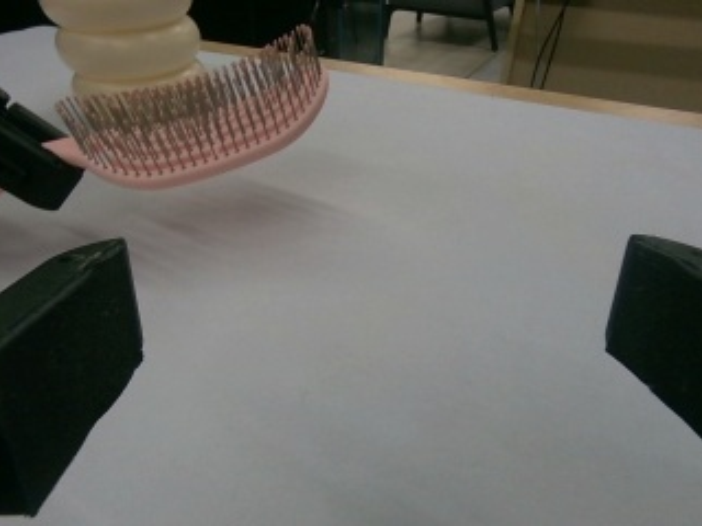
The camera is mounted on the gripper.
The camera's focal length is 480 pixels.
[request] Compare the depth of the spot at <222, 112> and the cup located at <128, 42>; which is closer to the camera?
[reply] The spot at <222, 112>.
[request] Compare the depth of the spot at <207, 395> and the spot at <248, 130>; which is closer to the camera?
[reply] The spot at <207, 395>.
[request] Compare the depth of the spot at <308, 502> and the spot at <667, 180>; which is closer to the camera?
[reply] The spot at <308, 502>.
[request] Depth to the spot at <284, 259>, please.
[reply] Around 22.9 cm.
